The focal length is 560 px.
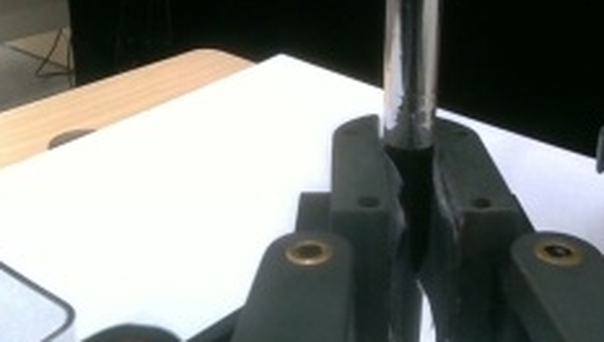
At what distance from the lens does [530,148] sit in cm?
50.7

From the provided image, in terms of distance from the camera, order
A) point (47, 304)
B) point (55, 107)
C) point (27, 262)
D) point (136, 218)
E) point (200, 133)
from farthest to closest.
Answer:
1. point (55, 107)
2. point (200, 133)
3. point (136, 218)
4. point (27, 262)
5. point (47, 304)

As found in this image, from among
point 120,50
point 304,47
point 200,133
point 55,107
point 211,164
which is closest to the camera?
point 211,164

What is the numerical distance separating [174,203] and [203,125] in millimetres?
111

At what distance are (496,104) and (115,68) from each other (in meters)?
0.974

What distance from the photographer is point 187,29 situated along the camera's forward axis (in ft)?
4.916

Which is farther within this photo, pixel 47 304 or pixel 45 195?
pixel 45 195

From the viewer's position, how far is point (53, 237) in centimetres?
32.5

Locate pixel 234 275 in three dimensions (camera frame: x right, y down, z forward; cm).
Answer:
(-3.6, 5.7, 31.7)

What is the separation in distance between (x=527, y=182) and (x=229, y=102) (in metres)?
0.266

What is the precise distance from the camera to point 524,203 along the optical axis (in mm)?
422

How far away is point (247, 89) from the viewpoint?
1.753 ft

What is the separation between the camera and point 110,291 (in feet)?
0.970

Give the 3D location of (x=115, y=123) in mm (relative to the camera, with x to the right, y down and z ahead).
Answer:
(-157, -42, 488)

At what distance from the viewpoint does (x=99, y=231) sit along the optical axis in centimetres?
33.4

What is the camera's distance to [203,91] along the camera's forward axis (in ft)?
1.699

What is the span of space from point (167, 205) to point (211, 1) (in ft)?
3.789

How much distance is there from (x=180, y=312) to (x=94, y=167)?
0.147 m

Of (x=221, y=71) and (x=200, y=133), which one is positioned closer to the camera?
(x=200, y=133)

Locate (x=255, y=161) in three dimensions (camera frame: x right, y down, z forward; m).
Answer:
(-0.034, -0.007, 0.424)

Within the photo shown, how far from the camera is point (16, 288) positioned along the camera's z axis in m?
0.178

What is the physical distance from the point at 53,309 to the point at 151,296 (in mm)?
128

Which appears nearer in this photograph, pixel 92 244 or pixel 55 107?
pixel 92 244
